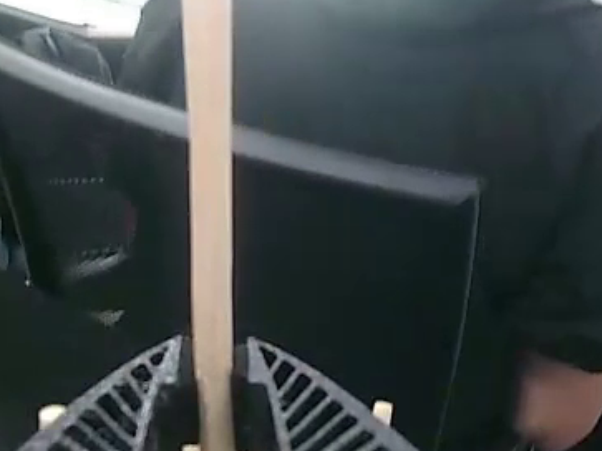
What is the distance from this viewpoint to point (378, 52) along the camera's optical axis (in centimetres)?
48.9

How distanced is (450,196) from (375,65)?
0.408ft

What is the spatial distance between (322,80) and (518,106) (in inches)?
4.92

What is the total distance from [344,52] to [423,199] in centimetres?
13.6

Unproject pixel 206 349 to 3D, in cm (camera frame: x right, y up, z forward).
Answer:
(-1.6, -2.1, 12.6)

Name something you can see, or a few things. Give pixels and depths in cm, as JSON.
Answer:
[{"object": "single wooden chopstick", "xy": [209, 121], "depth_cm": 11.7}]

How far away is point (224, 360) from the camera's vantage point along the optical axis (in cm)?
12.8

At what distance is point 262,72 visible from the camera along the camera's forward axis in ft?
1.657

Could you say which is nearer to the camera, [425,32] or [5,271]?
[425,32]

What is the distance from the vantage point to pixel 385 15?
486 mm

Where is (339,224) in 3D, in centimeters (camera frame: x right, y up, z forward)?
(2.2, 0.0, 43.6)

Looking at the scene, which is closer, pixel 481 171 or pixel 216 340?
pixel 216 340

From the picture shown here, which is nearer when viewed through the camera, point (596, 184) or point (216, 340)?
point (216, 340)

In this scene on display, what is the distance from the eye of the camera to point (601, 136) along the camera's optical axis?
494 millimetres

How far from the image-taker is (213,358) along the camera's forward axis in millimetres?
127

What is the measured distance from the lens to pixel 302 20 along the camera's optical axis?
0.500 m

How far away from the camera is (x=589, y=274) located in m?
0.513

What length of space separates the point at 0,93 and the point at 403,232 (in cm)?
32.7
